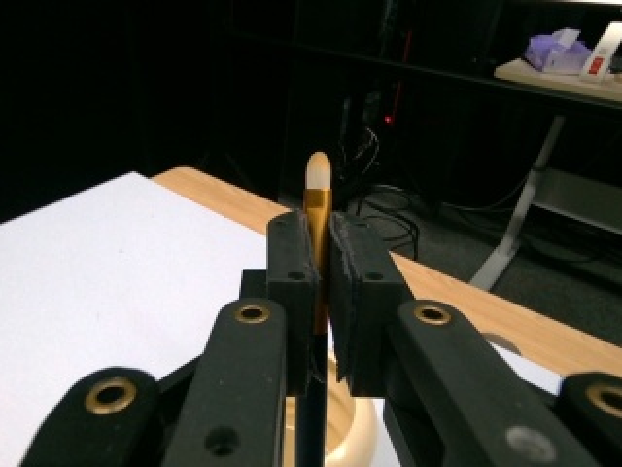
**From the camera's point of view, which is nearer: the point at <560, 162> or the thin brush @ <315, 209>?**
The thin brush @ <315, 209>

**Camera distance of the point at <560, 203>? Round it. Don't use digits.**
One hundred fifty-three centimetres

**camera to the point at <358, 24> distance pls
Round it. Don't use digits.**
One hundred sixty-two centimetres

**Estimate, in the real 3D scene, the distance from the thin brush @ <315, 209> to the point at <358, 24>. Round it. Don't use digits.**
One hundred seventy-one centimetres

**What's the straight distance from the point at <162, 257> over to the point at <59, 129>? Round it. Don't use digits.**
Eighty-seven centimetres

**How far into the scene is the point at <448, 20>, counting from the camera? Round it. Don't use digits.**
One hundred fifty-five centimetres

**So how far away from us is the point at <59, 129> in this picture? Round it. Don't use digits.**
One hundred ten centimetres

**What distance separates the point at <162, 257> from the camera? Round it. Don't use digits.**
Forty-seven centimetres

